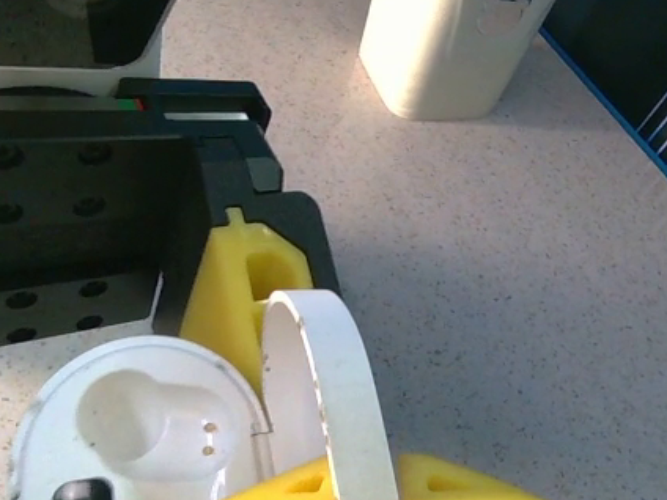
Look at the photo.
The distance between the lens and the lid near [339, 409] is 76 millimeters.
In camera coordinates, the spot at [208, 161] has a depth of 130 millimeters.
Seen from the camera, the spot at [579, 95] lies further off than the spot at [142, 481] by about 583 millimeters.
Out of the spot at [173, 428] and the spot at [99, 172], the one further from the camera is the spot at [99, 172].
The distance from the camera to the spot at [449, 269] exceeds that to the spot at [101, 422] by 375 millimeters.
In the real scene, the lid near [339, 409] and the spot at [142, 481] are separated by 40 millimeters, point to point.
